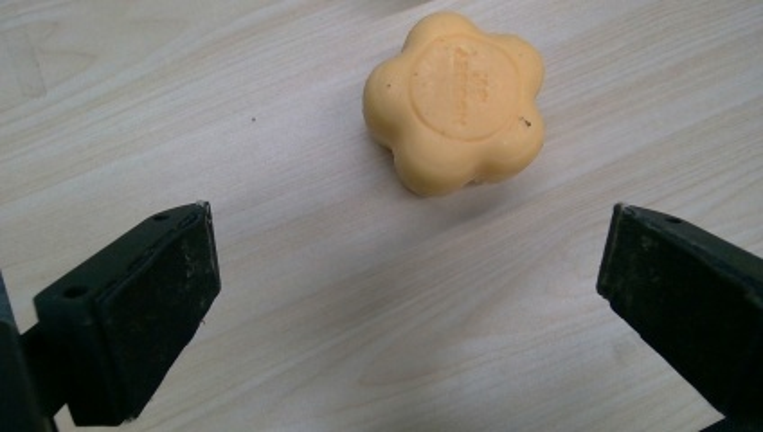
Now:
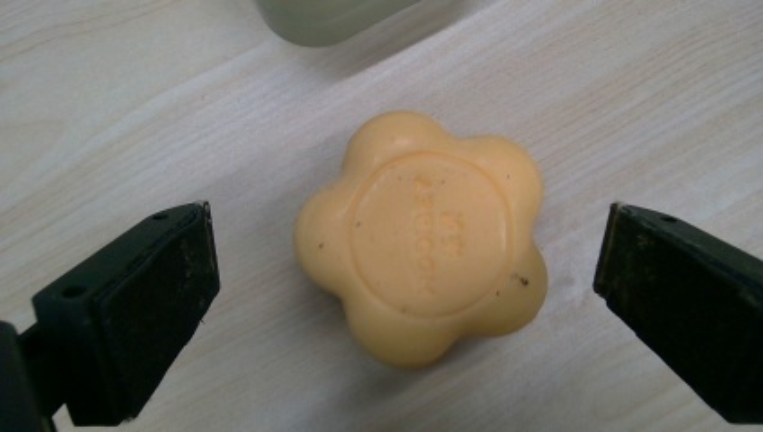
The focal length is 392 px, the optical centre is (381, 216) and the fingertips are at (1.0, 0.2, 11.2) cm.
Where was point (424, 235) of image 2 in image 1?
[460, 87]
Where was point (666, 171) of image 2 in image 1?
[639, 98]
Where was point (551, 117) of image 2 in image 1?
[552, 53]
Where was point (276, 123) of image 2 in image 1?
[344, 37]
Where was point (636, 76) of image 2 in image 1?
[616, 30]
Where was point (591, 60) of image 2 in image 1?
[583, 16]
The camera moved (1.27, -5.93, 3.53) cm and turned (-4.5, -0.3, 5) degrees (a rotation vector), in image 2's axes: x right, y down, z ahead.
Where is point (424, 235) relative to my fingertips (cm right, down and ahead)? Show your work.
Match in image 1: (460, 87)
Lens distortion: small
With the camera's turn undone = (460, 87) rotated by (4.5, 0.3, -5) degrees = (451, 45)
Parallax in y = 45 − 235 = -190 px
Pixels from centre = 45 − 216 = -171 px
Depth = (focal length × move down − pixels from centre × move ahead) / parallax = (392 × (-5.93) − (-171) × 3.53) / (-190) = (-2324.56 − (-603.63)) / (-190) = -1720.93 / (-190) = 9.1 cm
Right of the camera = (x − centre x) × depth / focal length = (424 − 381) × 9.1 / 392 = 1.0 cm
Down from the camera = (y − centre y) × depth / focal length = (235 − 216) × 9.1 / 392 = 0.4 cm
From the fingertips = (right, down, depth) − fingertips = (1.0, 0.4, 9.1) − (1.0, 0.2, 11.2) = (0.0, 0.2, -2.1) cm
Between the fingers? yes
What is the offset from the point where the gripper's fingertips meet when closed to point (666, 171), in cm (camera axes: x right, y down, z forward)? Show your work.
Match in image 1: (639, 98)
Lens distortion: small
With the camera's turn undone = (639, 98) rotated by (4.5, 0.3, -5) degrees = (637, 40)
Parallax in y = 40 − 171 = -131 px
Pixels from centre = 40 − 216 = -176 px
Depth = (focal length × move down − pixels from centre × move ahead) / parallax = (392 × (-5.93) − (-176) × 3.53) / (-131) = (-2324.56 − (-621.28)) / (-131) = -1703.28 / (-131) = 13.0 cm
Right of the camera = (x − centre x) × depth / focal length = (666 − 381) × 13.0 / 392 = 9.5 cm
Down from the camera = (y − centre y) × depth / focal length = (171 − 216) × 13.0 / 392 = -1.5 cm
From the fingertips = (right, down, depth) − fingertips = (9.5, -1.5, 13.0) − (1.0, 0.2, 11.2) = (8.5, -1.7, 1.8) cm
Between the fingers? no
